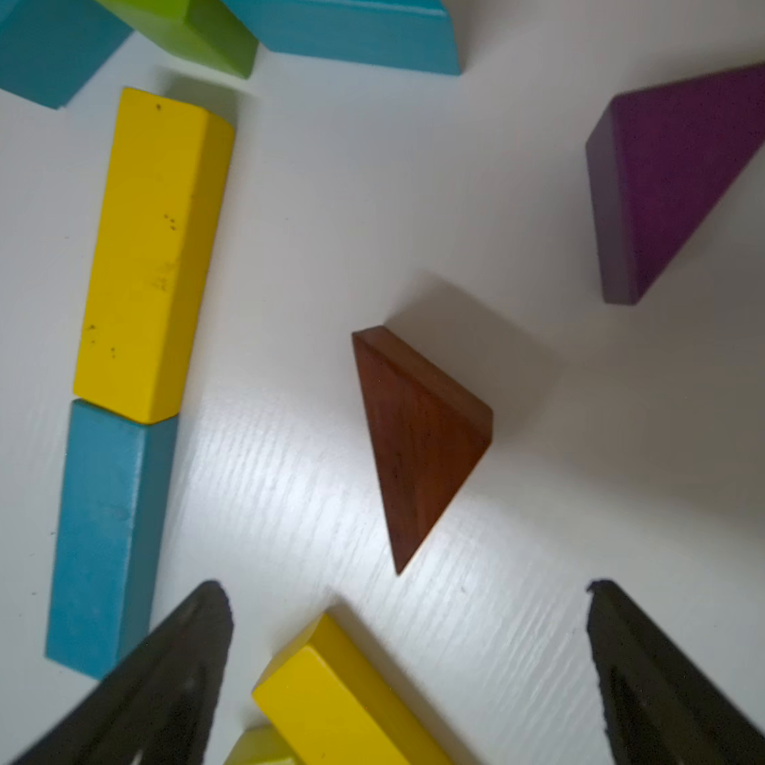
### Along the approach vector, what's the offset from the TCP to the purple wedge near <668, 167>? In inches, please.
1.6in

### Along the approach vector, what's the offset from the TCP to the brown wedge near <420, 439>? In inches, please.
1.0in

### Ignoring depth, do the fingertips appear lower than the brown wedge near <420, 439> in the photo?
yes

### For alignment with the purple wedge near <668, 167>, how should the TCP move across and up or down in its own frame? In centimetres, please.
5.6cm right / 7.8cm up

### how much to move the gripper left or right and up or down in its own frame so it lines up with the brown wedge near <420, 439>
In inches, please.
0.2in right / 0.9in up

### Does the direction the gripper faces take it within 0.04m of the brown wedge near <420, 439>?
yes

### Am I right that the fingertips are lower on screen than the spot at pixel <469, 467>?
yes

